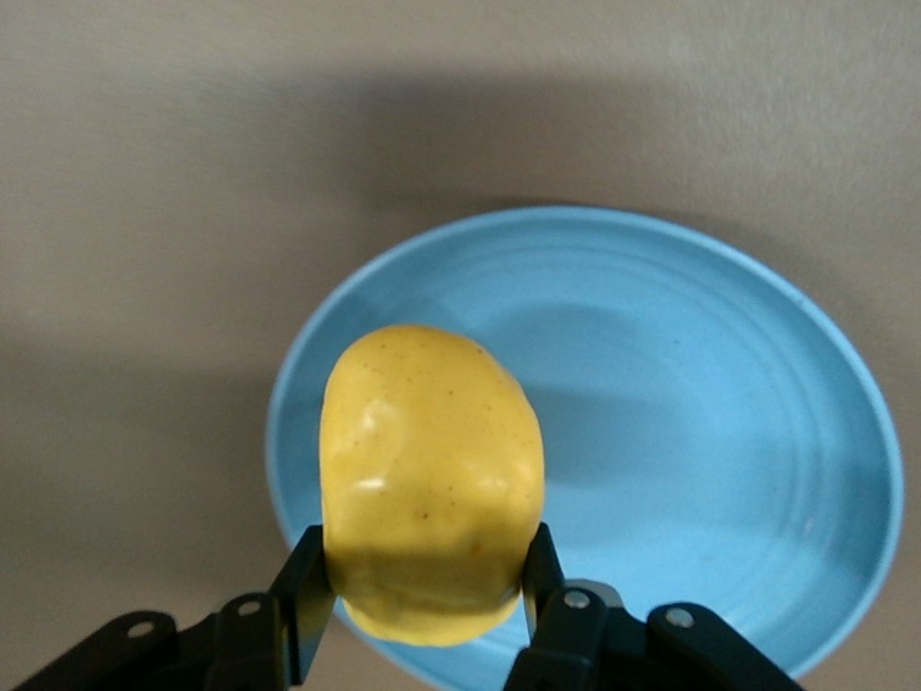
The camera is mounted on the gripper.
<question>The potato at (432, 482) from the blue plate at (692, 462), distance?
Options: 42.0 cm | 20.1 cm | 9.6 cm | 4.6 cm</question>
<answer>9.6 cm</answer>
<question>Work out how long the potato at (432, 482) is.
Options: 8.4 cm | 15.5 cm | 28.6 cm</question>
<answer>8.4 cm</answer>
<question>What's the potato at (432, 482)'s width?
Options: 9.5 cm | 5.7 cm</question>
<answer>5.7 cm</answer>
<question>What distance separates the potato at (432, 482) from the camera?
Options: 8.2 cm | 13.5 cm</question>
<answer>13.5 cm</answer>
